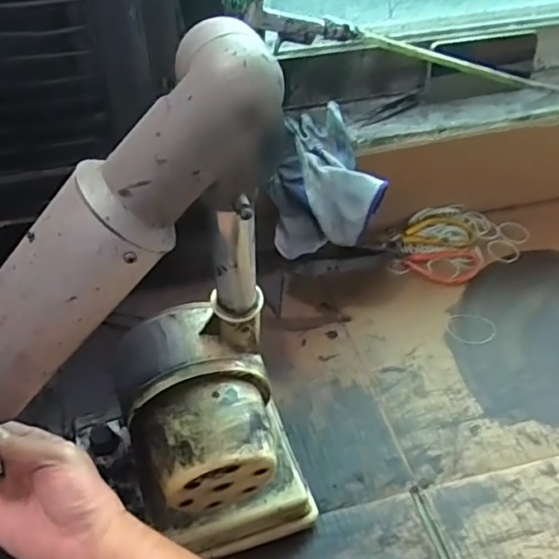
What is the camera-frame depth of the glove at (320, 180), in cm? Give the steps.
Edge pixels: (331, 101), (332, 244)
True span across the line of sight ~ 16.6 cm
Span in the image = sqrt((332 - 331)**2 + (244 - 101)**2) = 143 px
Focal length ~ 580 px
Distance = focal length * true span / span in the image = 580 * 16.6 / 143 = 67.3 cm
